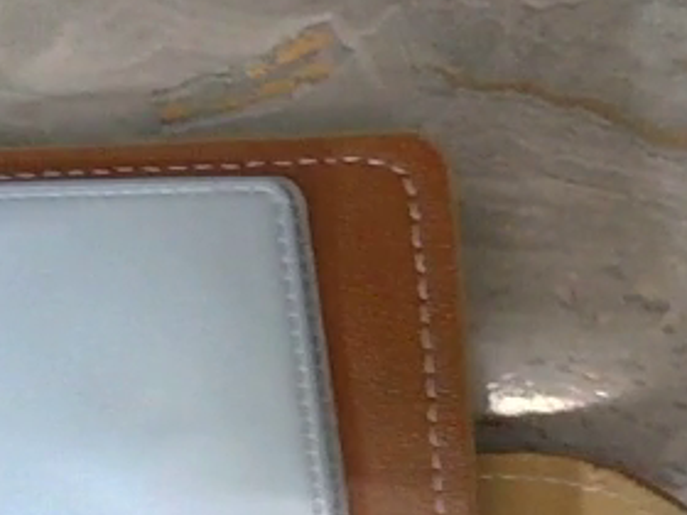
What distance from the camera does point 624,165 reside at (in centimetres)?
10.8

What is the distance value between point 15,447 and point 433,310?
0.056 meters

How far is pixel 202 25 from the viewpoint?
0.113 meters

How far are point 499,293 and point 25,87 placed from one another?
61mm

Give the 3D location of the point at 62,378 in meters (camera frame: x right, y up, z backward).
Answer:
(-0.033, -0.015, -0.120)

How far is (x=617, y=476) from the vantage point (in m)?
0.118

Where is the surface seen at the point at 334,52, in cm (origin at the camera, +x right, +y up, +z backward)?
(-0.1, 2.3, -11.1)

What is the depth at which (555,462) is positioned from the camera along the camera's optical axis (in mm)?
119

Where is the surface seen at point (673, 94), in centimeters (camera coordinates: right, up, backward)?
(3.7, 1.8, -10.4)

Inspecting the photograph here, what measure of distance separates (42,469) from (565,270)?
0.226 feet

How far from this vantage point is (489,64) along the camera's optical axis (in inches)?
4.23

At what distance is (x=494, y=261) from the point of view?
0.376 feet

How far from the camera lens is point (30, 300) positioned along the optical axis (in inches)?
4.63

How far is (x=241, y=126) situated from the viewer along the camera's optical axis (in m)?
0.116

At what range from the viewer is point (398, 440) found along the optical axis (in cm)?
11.3

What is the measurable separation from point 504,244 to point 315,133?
2.6 centimetres

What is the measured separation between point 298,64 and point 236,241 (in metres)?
0.021

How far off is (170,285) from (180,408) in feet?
0.051
